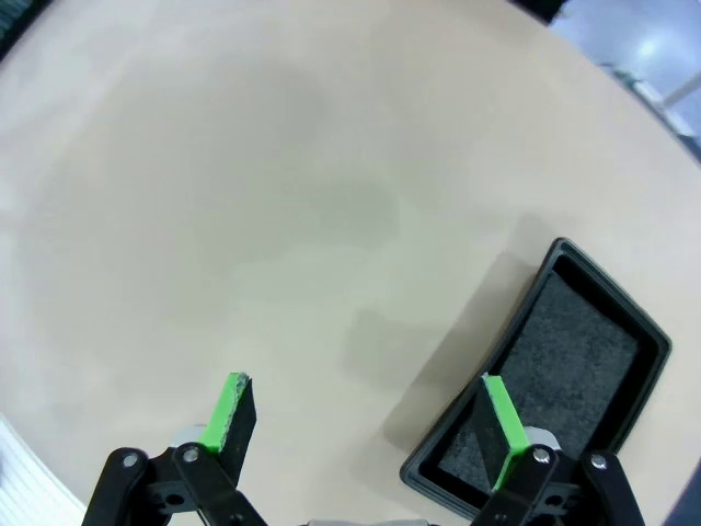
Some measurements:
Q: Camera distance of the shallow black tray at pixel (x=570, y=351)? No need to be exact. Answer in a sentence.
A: The picture puts the shallow black tray at pixel (x=570, y=351) at a depth of 252 millimeters.
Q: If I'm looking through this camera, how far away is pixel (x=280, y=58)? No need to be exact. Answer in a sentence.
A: Relative to the camera, pixel (x=280, y=58) sits at a depth of 286 millimeters.
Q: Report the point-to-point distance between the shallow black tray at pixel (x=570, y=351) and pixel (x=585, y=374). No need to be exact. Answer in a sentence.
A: The distance separating the shallow black tray at pixel (x=570, y=351) and pixel (x=585, y=374) is roughly 24 millimeters.
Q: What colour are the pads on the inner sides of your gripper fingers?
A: Bright green.
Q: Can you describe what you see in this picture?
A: My two gripper fingers reach over a pale, round-edged table, with an empty black tray lying at an angle on the right.
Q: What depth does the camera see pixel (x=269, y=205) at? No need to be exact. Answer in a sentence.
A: In camera coordinates, pixel (x=269, y=205) has a depth of 271 millimeters.
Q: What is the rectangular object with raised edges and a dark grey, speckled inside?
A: It's a shallow black tray that looks empty.
